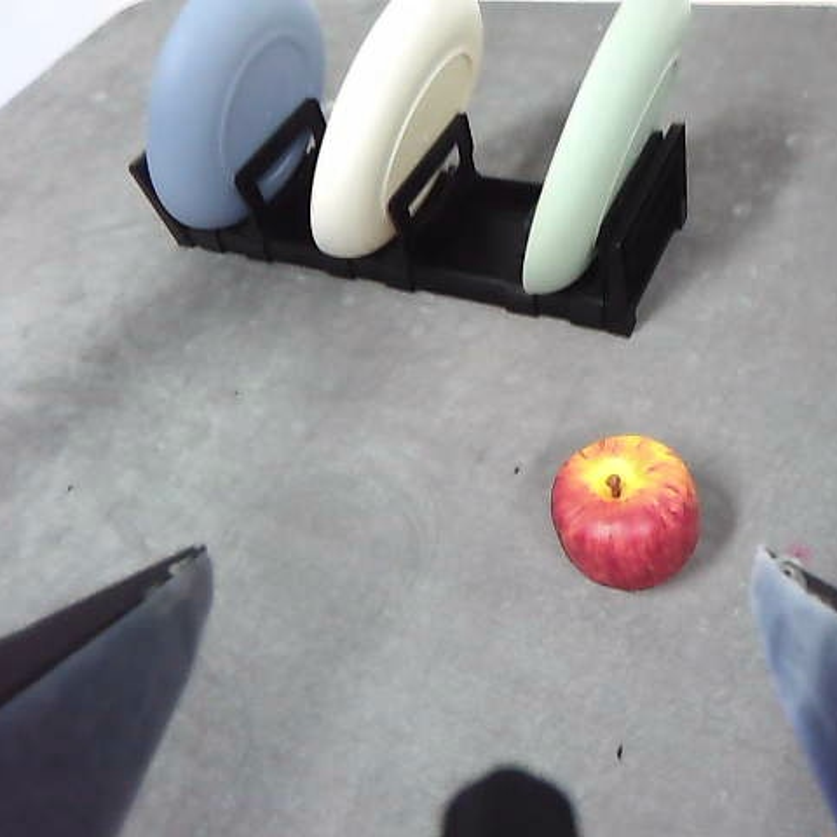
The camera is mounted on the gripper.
Operator: How far off is the apple at 623,492 from the hand's fingertips? Round it. Don't use digits.
Robot: twenty-four centimetres
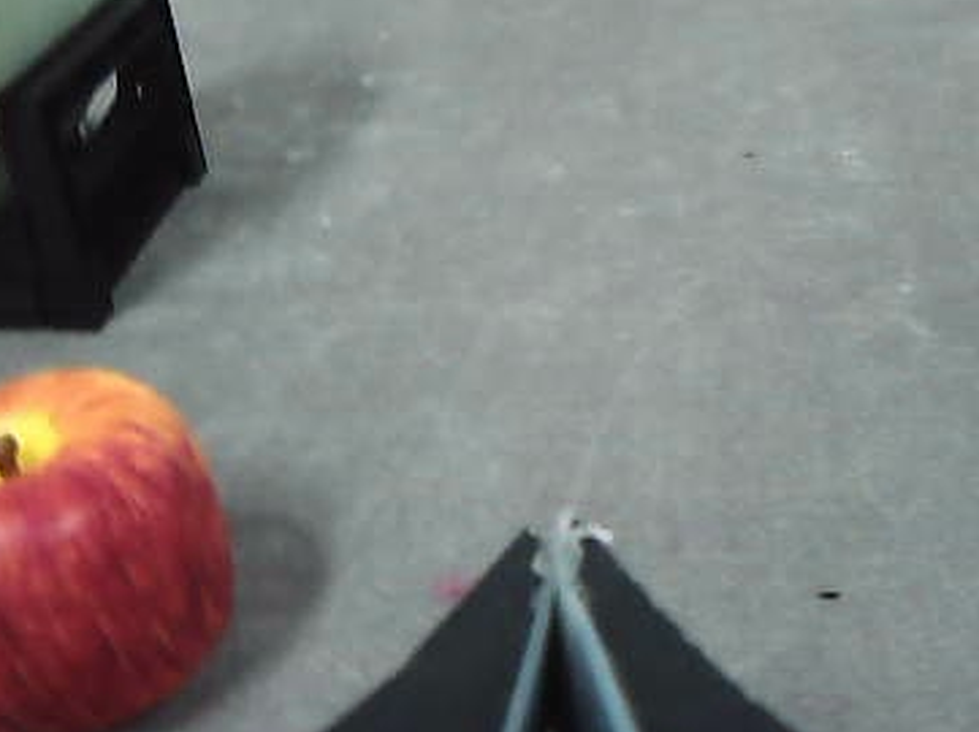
Operator: How far off is the apple at 39,557 from the hand's fingertips? Round it. Don't use digits.
Robot: fourteen centimetres
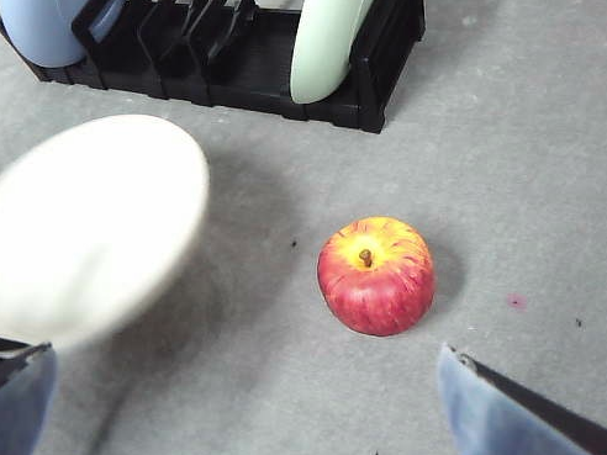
Operator: How far off is the apple at 375,271 from the hand's fingertips? Round it. Don't use digits.
Robot: twenty centimetres
